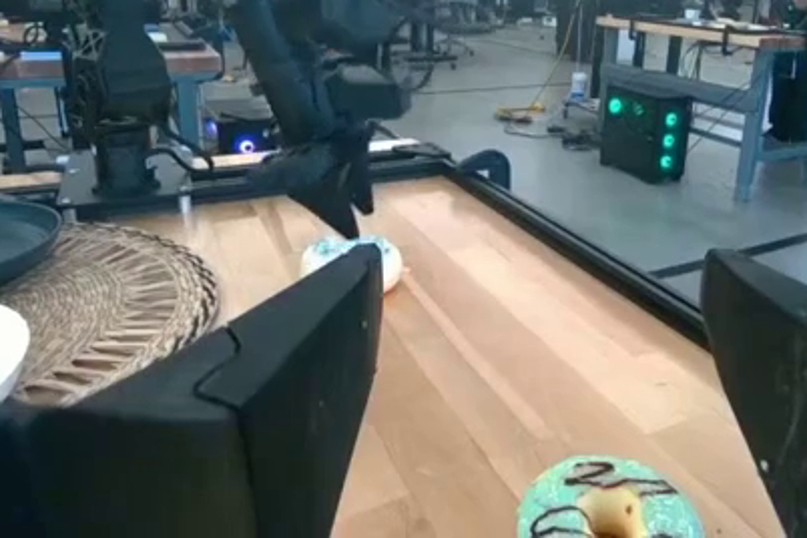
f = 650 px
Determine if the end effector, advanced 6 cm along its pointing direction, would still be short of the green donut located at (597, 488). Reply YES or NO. YES
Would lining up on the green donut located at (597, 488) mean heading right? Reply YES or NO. YES
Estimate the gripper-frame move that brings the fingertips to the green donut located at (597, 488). 4.4 cm right, 18.7 cm down and 13.5 cm forward
